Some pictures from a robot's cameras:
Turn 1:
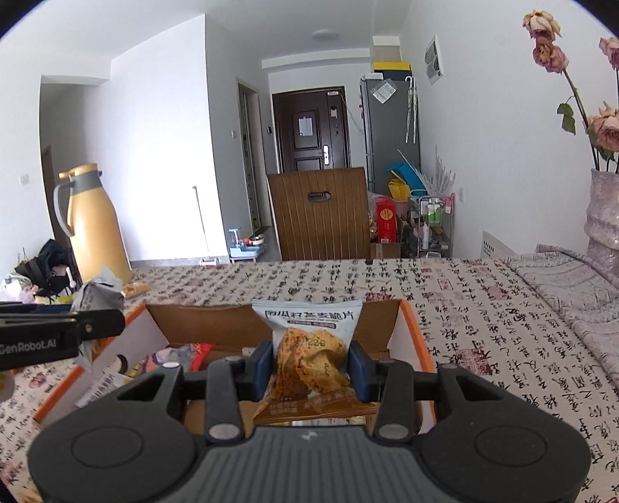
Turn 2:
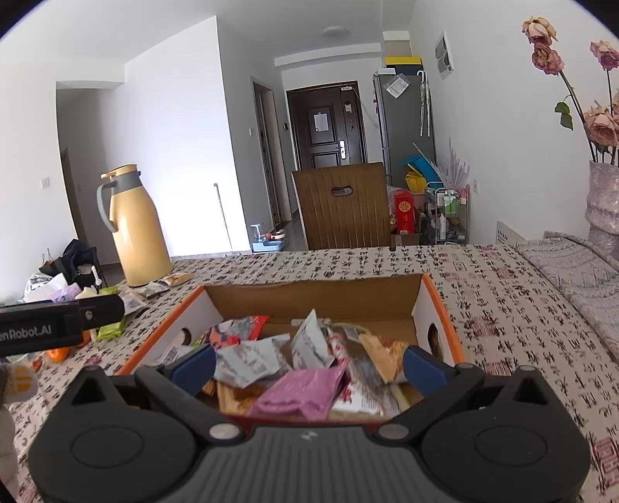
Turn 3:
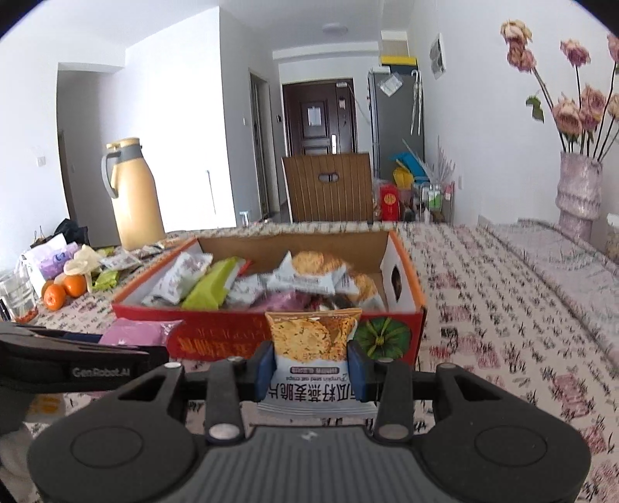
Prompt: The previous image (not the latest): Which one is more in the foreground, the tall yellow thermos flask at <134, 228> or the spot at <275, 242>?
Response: The tall yellow thermos flask at <134, 228>.

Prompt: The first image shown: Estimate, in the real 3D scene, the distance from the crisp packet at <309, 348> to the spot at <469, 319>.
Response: About 33.2 cm.

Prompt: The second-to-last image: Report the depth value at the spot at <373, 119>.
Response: About 397.6 cm.

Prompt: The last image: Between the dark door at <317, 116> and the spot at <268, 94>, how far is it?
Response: About 99.0 cm.

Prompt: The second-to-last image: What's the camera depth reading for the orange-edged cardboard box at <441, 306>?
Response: About 28.0 cm.

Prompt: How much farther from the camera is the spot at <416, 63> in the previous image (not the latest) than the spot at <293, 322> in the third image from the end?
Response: 210.0 cm.

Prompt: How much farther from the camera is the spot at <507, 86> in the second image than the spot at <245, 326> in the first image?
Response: 51.1 cm.

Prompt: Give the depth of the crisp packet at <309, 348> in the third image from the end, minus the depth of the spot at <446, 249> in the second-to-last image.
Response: -48.8 cm.

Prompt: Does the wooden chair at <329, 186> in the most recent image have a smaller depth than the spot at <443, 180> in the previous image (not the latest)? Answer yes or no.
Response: Yes.

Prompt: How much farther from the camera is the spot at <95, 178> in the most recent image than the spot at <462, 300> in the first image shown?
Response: 246.3 cm.

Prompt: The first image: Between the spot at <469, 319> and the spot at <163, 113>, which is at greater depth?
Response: The spot at <163, 113>.

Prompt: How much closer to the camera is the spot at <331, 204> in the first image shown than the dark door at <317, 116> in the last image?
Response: 310.0 cm.

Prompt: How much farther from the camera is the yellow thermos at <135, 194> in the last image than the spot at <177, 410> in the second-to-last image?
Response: 57.2 cm.

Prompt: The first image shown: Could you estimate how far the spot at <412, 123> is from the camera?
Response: About 244.7 cm.

